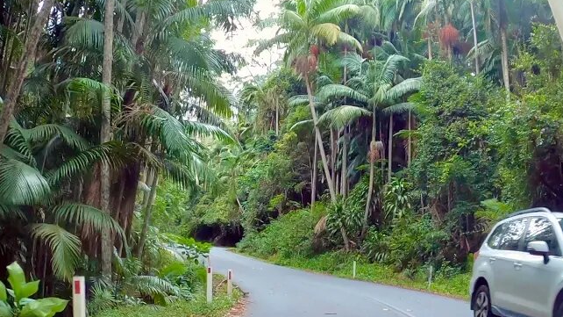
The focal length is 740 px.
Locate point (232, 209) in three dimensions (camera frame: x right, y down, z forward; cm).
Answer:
(-356, 373, 5397)

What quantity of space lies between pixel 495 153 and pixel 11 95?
17.5 metres

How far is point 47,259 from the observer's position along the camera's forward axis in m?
14.7

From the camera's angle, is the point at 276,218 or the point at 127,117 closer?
the point at 127,117

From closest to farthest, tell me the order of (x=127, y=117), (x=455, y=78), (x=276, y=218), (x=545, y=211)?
(x=545, y=211) → (x=127, y=117) → (x=455, y=78) → (x=276, y=218)

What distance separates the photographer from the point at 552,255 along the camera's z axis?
9.41 metres

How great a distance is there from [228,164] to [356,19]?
17689 mm

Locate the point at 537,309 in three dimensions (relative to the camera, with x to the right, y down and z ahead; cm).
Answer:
(330, 195, 959)

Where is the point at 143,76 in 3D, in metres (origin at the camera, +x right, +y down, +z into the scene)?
(-3.12, -1.84, 16.73)

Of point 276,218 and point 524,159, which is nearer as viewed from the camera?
point 524,159

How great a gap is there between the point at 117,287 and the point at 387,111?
2033 cm

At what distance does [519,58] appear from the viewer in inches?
992

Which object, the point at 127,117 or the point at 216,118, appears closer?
the point at 127,117

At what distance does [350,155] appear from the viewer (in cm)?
3845

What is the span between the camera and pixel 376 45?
39.6 meters

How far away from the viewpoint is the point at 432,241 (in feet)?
86.5

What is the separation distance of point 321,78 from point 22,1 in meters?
21.3

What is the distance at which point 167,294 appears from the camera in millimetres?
16591

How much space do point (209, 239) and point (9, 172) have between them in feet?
169

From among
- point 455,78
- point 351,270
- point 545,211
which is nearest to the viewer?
point 545,211

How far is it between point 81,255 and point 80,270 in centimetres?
58

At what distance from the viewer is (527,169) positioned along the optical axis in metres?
19.8

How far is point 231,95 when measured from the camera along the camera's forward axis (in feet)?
61.6
